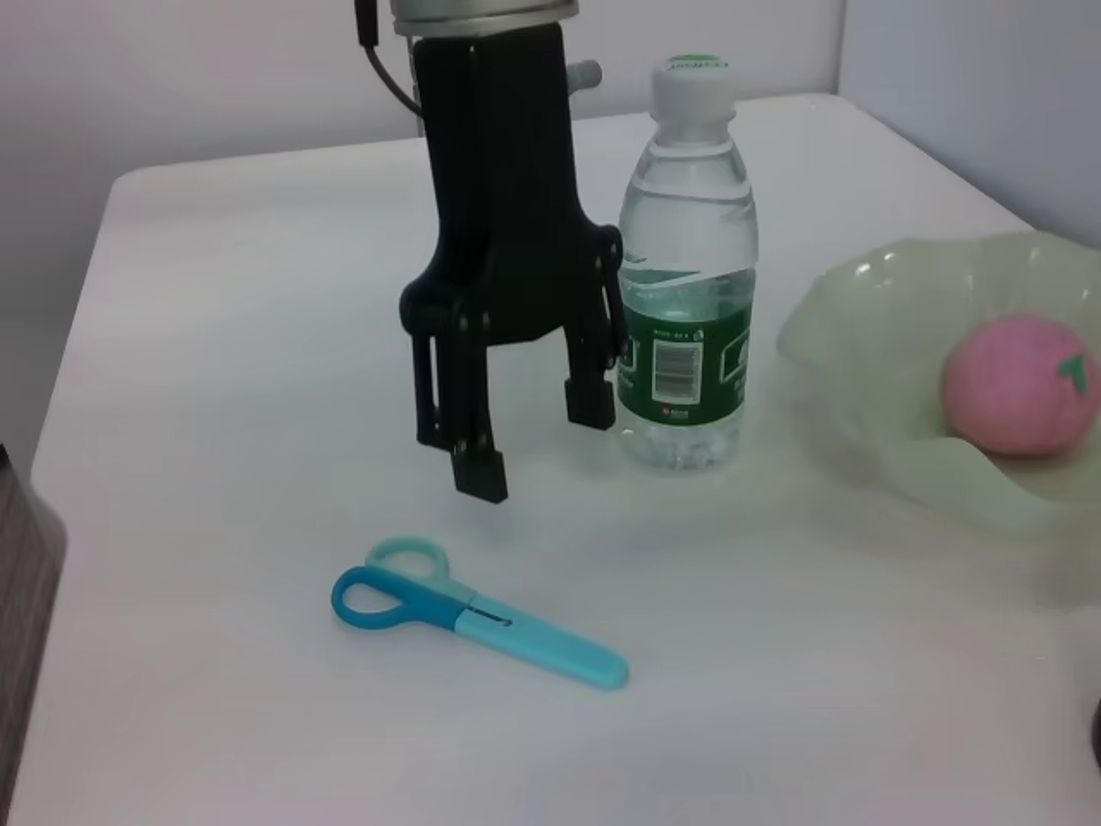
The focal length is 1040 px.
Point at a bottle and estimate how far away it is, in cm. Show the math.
Position in the image: (687, 277)
Edges: (686, 467), (689, 55)
Apparent span = sqrt((689 - 686)**2 + (467 - 55)**2) = 412 px
Physical span ~ 17.8 cm
Depth = focal length * physical span / apparent span = 1040 * 17.8 / 412 = 44.9 cm
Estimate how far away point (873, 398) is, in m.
0.51
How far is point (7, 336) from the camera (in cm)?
87.7
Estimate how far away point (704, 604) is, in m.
0.41
